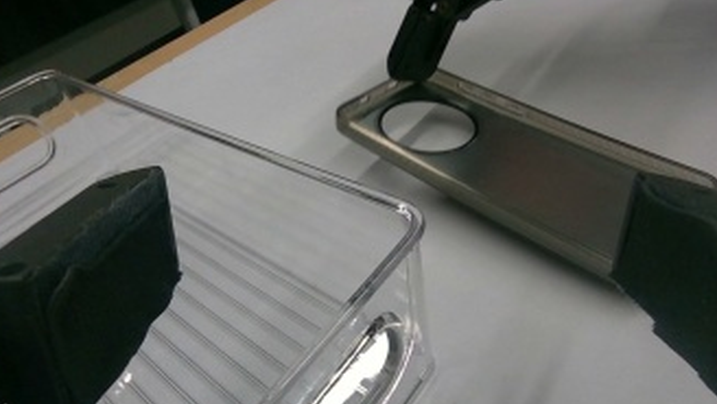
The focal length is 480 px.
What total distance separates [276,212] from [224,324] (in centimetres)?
7.0

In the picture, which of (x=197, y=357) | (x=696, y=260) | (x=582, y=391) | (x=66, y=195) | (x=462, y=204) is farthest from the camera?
(x=66, y=195)

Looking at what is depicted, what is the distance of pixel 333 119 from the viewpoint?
0.316 m

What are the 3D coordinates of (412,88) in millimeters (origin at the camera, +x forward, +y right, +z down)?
(286, 32, -68)

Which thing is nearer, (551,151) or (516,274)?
(516,274)

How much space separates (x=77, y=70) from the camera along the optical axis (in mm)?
1605

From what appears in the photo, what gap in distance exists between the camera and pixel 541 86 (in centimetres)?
30.1

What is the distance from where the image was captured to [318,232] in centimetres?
24.0

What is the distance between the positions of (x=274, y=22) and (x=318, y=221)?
0.294 meters

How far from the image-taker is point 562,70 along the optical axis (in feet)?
1.011

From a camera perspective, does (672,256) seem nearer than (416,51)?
Yes

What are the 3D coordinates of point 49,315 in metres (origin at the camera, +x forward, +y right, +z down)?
(0.061, -0.040, 0.015)

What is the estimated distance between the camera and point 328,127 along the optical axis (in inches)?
12.19

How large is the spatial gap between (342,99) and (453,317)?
0.193m

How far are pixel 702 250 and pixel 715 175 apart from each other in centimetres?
18.9

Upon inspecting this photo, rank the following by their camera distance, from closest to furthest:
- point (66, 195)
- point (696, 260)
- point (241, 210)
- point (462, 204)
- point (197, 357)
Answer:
1. point (696, 260)
2. point (197, 357)
3. point (462, 204)
4. point (241, 210)
5. point (66, 195)

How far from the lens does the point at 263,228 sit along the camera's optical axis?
0.249 meters

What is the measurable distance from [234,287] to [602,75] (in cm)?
25.4

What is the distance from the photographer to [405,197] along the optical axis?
24.7cm

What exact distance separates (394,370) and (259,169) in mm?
175

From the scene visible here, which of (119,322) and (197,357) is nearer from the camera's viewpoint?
(119,322)

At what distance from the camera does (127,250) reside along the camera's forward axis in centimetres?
7.7

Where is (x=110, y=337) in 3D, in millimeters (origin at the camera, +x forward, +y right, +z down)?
(73, -38, 21)
